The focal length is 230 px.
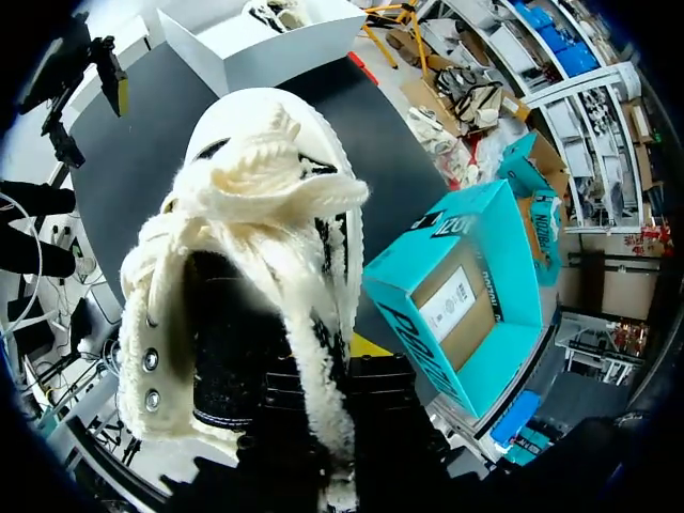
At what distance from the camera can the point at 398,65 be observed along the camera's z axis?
4.184 feet

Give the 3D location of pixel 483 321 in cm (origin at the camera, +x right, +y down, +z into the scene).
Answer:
(37.1, 17.7, 49.8)

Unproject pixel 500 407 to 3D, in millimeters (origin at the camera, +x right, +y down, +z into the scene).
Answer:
(785, 767, 721)

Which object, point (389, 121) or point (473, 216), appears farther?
point (389, 121)

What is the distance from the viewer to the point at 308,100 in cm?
35.2

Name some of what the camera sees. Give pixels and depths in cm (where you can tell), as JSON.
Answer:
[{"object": "open shoebox", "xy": [460, 290], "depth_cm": 46.8}, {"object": "shoe", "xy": [258, 268]}]

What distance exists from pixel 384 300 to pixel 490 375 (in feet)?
1.192

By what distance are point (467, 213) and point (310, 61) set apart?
1.319ft

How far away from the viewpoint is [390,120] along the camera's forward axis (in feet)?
1.326

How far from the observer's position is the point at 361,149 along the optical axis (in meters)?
0.386

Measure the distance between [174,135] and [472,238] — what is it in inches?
25.50

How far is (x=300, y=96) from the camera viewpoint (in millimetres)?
348

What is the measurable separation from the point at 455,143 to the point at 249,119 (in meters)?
1.559

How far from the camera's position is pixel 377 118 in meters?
0.396

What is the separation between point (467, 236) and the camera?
0.462 metres

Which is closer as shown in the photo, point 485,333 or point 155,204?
point 155,204

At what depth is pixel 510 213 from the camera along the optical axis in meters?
0.334

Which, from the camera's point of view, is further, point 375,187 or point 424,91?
point 424,91
